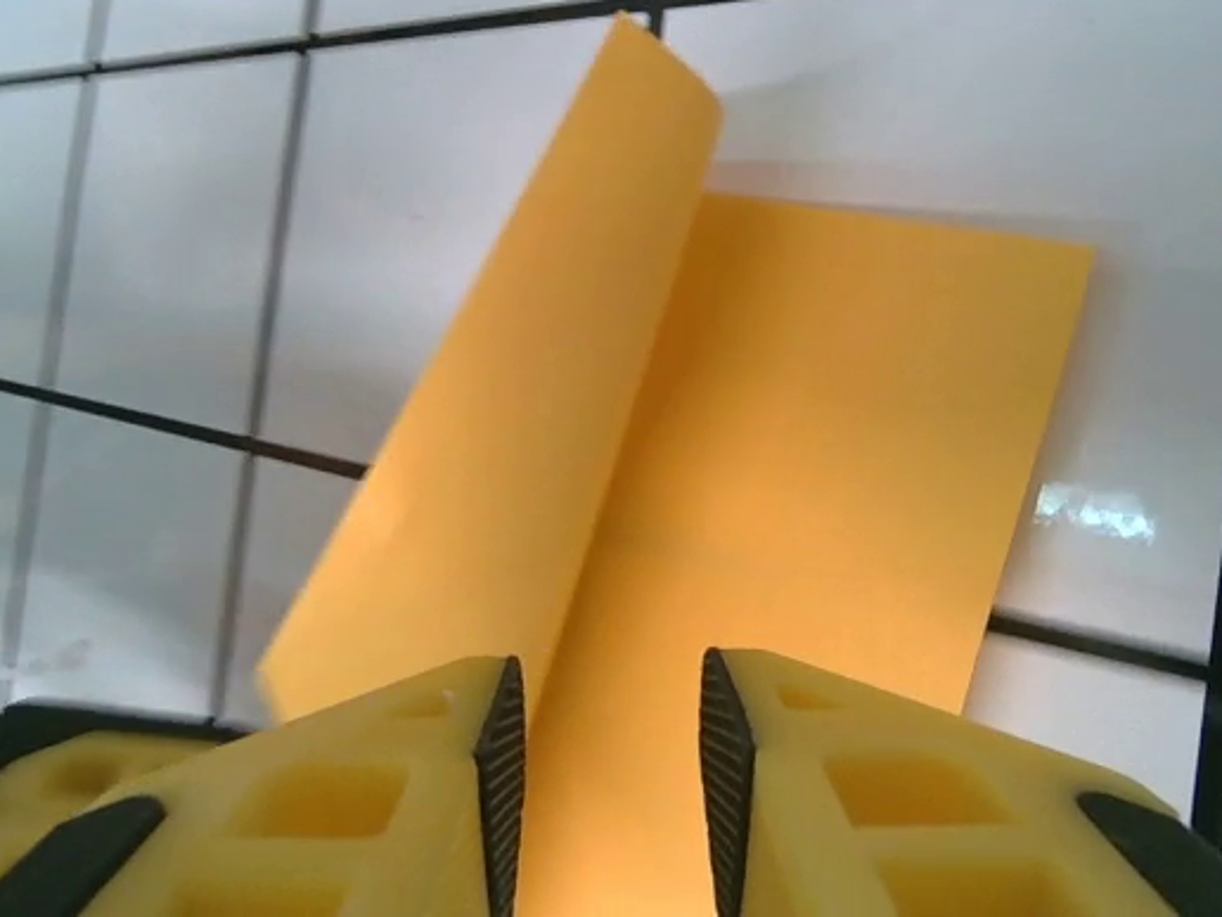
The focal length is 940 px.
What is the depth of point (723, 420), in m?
0.162
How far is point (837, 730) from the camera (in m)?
0.072
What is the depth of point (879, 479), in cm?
14.7
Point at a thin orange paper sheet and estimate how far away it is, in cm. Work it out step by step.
Pixel: (702, 420)
Edge pixels: (524, 839), (870, 216)
Span in pixels = √((870 − 524)² + (839 − 216)²) = 713 px
Real span ≈ 13.0 cm
Depth = focal length × real span ÷ span in pixels = 940 × 13.0 ÷ 713 = 17.1 cm
